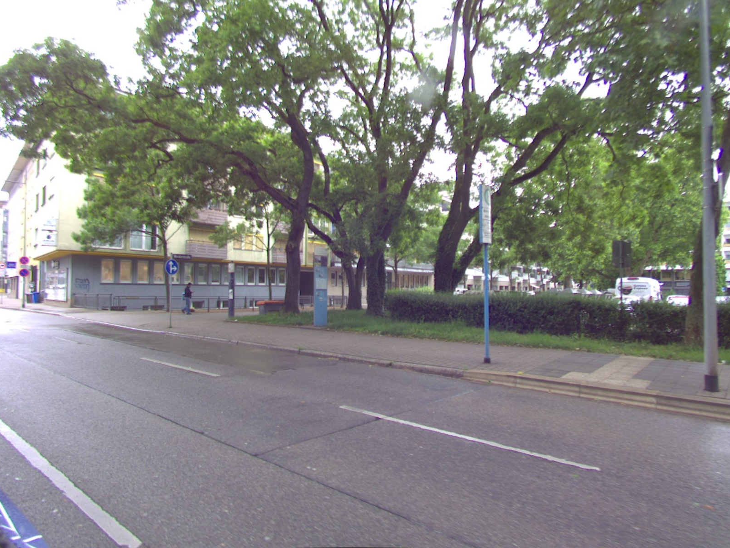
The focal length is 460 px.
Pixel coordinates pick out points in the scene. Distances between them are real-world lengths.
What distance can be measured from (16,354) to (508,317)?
12.9 meters

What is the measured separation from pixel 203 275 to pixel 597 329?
33524mm

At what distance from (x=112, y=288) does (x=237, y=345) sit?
83.3ft

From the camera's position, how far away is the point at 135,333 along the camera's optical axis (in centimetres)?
1657

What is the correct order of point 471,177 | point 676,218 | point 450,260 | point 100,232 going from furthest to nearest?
point 676,218, point 100,232, point 450,260, point 471,177

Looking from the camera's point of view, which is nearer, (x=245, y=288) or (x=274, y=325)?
(x=274, y=325)

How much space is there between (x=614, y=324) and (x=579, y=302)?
3.54 feet

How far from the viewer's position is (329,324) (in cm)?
1709

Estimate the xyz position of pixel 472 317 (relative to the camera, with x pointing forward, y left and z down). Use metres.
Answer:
(15.04, -3.55, 1.38)

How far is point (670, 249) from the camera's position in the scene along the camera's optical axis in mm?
57843

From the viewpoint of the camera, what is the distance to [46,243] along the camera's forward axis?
29.3m

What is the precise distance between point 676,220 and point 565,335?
1681 inches

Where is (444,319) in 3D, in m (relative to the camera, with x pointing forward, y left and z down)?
(15.67, -2.72, 1.52)

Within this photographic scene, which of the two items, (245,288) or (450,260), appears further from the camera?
(245,288)

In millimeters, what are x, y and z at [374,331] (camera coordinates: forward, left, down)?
(14153, -308, 1732)

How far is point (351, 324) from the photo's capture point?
1520 centimetres

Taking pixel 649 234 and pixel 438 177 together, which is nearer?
pixel 438 177

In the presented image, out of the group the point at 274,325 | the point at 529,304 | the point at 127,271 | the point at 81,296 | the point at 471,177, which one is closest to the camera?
the point at 529,304

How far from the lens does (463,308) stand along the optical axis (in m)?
15.2

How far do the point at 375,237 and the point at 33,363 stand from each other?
10861 mm

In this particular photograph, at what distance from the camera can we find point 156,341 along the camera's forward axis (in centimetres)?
1383

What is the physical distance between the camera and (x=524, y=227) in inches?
779

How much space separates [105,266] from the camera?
33096 millimetres
